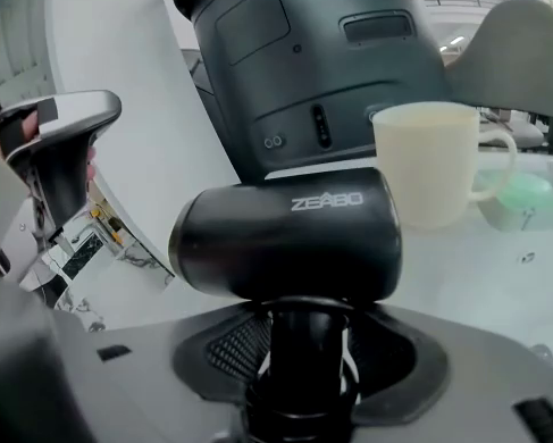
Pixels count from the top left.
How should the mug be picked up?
By its handle, keeping it upright
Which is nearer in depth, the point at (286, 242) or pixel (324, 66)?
The point at (286, 242), it seems.
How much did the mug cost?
I can't tell the mug's price from the photo.
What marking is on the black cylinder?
Light lettering reading "ZEABO"
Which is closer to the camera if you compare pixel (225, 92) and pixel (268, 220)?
The nearer one is pixel (268, 220).
